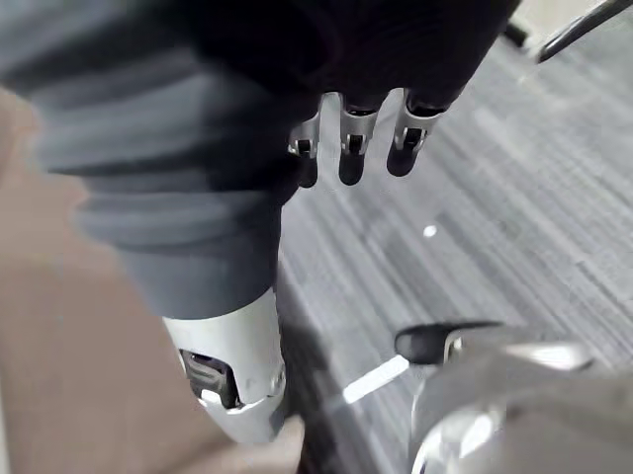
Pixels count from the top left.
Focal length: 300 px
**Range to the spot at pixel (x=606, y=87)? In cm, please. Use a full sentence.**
The picture puts the spot at pixel (x=606, y=87) at a depth of 62.9 centimetres.

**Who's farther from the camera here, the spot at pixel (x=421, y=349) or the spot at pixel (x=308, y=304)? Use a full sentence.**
As for the spot at pixel (x=421, y=349) and the spot at pixel (x=308, y=304), the farther away is the spot at pixel (x=308, y=304).

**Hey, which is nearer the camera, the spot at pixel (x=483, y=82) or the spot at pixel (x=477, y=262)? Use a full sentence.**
Weighing the spot at pixel (x=483, y=82) against the spot at pixel (x=477, y=262) for camera distance, the nearer is the spot at pixel (x=477, y=262).

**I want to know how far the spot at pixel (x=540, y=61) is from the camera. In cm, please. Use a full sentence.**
From where the picture was taken, the spot at pixel (x=540, y=61) is about 68.6 centimetres away.

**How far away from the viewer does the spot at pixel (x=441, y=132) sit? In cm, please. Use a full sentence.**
The depth of the spot at pixel (x=441, y=132) is 71.0 centimetres.

